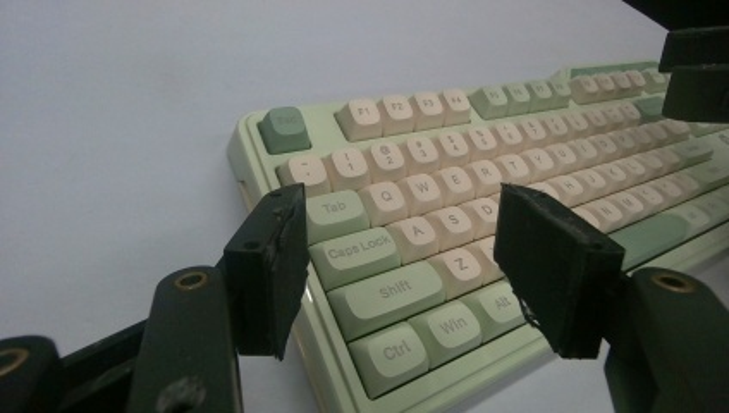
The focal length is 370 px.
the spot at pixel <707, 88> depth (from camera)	6 inches.
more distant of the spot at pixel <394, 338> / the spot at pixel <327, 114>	The spot at pixel <327, 114>.
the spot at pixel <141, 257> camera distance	6 inches.
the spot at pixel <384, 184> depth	6 inches.
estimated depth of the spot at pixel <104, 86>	8 inches.
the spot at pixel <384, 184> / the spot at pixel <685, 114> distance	6 inches.
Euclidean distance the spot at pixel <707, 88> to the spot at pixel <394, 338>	7 inches.
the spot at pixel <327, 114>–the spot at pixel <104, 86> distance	5 inches.
